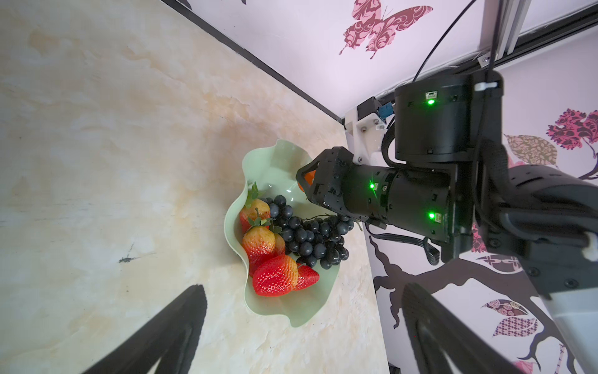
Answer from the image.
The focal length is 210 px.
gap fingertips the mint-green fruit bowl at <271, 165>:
22.4 cm
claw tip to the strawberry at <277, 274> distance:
15.1 cm
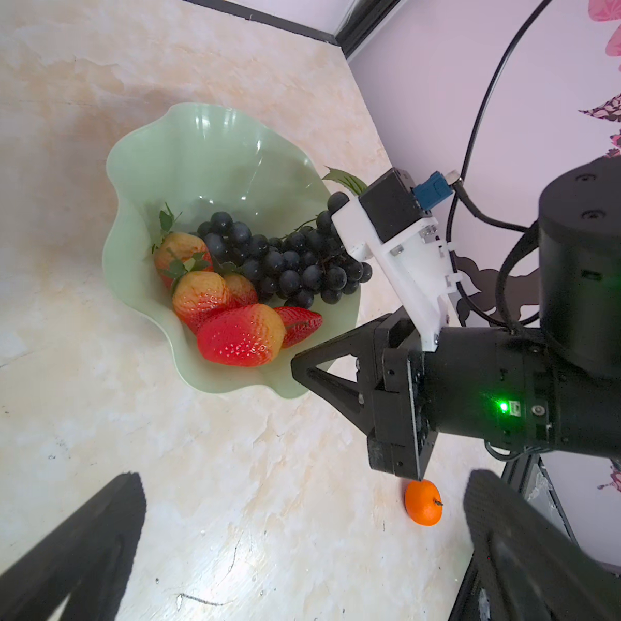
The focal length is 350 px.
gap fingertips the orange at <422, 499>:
34.6 cm
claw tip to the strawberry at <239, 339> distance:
14.9 cm
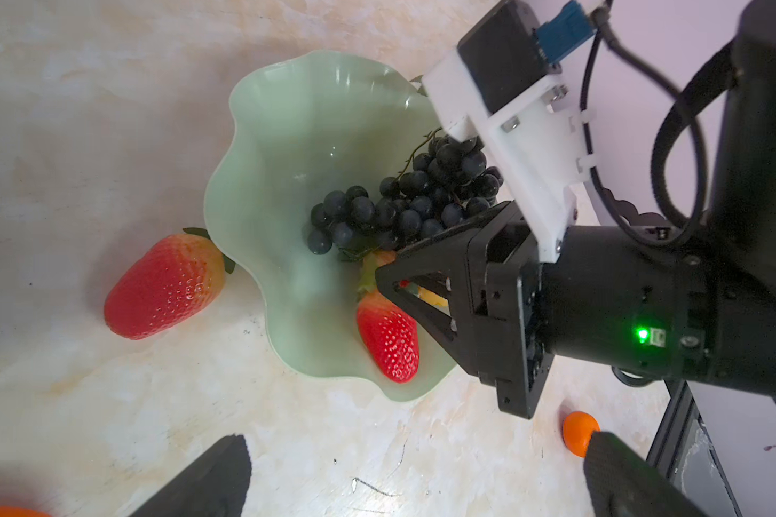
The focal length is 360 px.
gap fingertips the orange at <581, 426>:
35.8 cm
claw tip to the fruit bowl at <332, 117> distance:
23.7 cm
